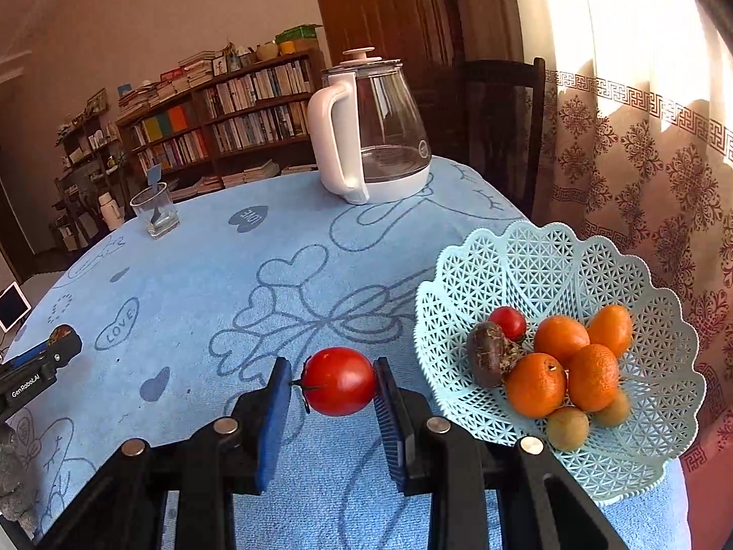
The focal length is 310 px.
[request] With respect to the image's vertical axis, is the light blue lattice fruit basket @ (540,271) displaced down or up from the red cherry tomato @ (336,381)?
[reply] up
[request] To get to the light blue lattice fruit basket @ (540,271) in this view, which way must the red cherry tomato @ (336,381) slide, left or right?
[reply] right
[request] Hey, can you tell me if the red cherry tomato @ (336,381) is narrower than 10mm? Return a boolean.
[reply] false
[request] When the red cherry tomato @ (336,381) is moved over to the light blue lattice fruit basket @ (540,271), does it end up farther from the camera or closer to it?
[reply] farther
